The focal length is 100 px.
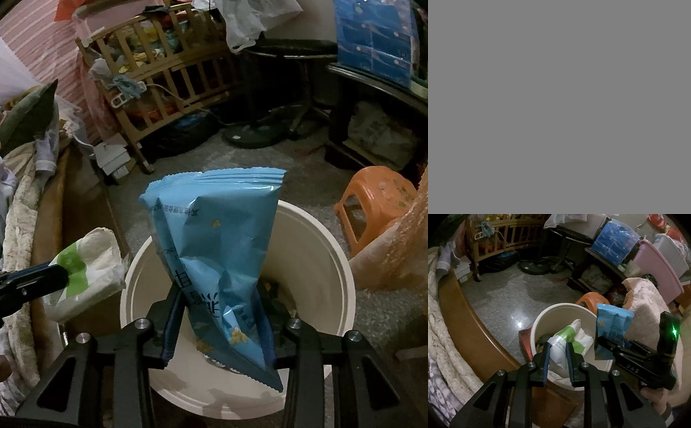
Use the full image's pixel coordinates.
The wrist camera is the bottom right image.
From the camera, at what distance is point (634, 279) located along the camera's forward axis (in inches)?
21.07

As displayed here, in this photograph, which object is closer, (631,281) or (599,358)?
(599,358)

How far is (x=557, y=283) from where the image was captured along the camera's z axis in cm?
95.6

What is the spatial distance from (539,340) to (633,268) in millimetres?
839

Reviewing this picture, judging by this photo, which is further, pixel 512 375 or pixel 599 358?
pixel 599 358

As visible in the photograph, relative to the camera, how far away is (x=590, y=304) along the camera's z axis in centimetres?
67.5

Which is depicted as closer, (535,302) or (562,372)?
(562,372)

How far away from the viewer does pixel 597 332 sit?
182 mm

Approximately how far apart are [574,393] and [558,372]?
45.5cm

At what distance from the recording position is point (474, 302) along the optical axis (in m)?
0.571

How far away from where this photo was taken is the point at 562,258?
3.368ft

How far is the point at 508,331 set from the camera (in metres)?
0.585

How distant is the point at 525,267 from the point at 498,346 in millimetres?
982

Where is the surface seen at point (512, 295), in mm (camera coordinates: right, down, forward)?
(-354, -204, 720)

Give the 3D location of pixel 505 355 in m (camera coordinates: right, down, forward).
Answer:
(-0.076, 0.049, 0.126)

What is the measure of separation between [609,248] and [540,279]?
68.4 cm

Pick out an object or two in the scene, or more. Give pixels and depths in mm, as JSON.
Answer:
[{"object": "white-and-green wrapper", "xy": [567, 340], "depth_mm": 121}, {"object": "floor", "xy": [506, 299], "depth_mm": 685}, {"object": "orange stool", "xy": [592, 298], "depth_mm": 695}, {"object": "white bucket", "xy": [559, 309], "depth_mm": 321}, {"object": "blue snack bag", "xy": [612, 322], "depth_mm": 163}]

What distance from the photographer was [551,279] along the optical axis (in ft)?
3.138
